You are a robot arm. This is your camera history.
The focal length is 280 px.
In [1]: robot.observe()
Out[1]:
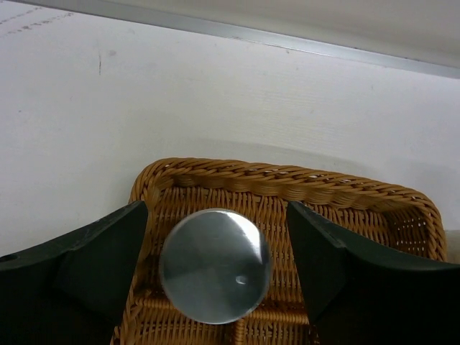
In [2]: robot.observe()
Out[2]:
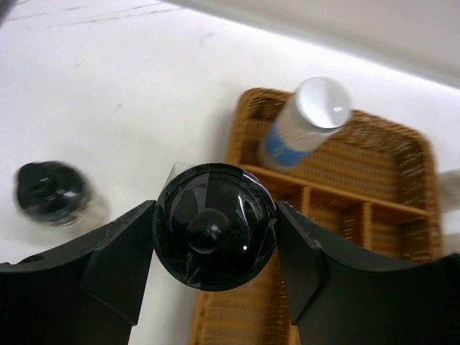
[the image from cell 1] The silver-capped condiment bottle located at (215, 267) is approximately 2.3 in in width.
